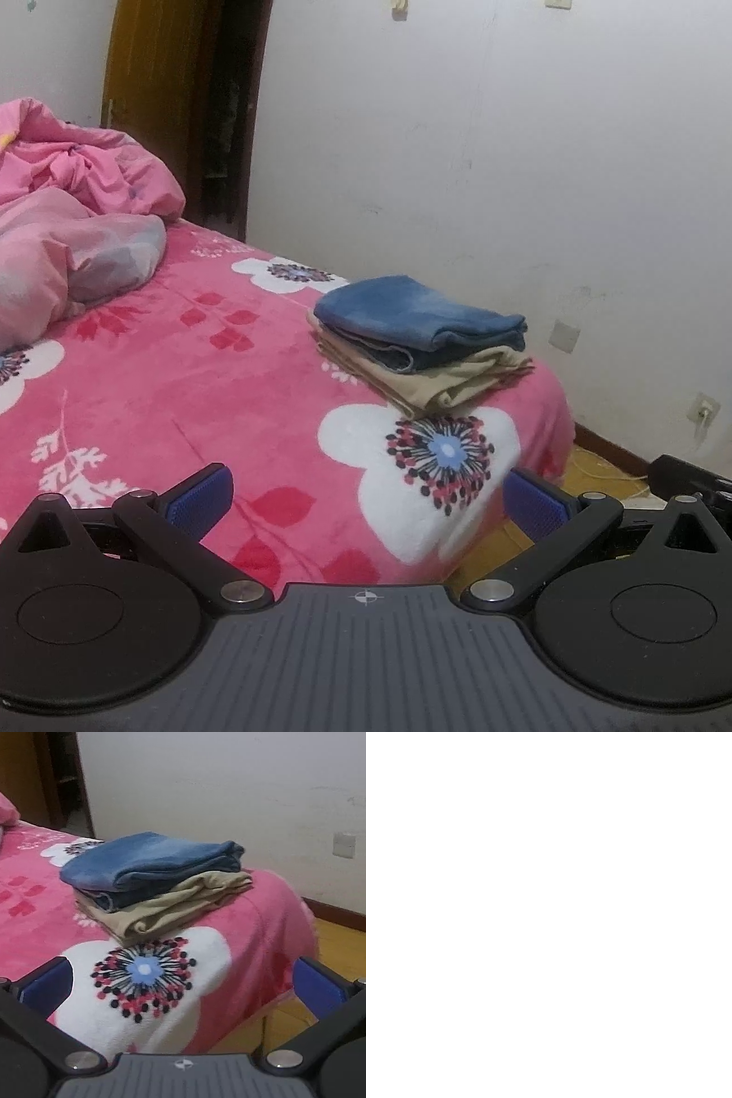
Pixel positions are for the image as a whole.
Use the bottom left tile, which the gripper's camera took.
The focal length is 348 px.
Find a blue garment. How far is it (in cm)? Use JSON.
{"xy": [150, 861], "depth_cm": 48.8}
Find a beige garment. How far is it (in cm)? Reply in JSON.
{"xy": [178, 907], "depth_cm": 46.9}
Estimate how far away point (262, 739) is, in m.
1.189
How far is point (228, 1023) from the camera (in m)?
0.443
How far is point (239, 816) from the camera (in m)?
1.409
